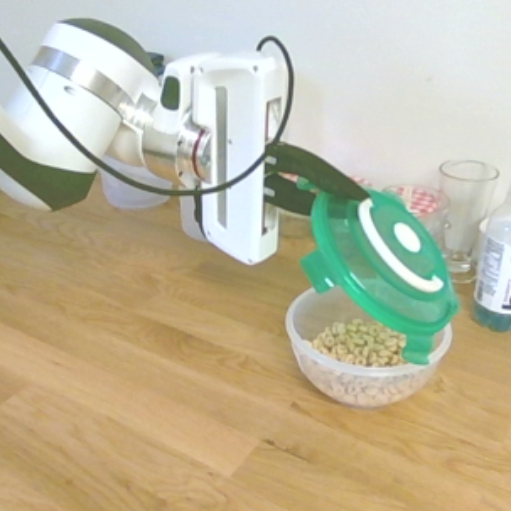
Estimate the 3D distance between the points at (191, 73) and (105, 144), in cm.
10.2
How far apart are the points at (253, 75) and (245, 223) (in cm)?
14.4
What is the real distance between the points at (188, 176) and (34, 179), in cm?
14.3
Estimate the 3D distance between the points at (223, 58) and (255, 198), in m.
0.126
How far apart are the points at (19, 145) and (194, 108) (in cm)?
15.5
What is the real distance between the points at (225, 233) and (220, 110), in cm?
12.4
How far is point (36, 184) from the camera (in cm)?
55.5
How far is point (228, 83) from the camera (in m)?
0.563
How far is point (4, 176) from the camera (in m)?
0.551
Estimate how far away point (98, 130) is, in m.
0.583
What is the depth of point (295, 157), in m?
0.572
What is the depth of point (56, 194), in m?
0.572
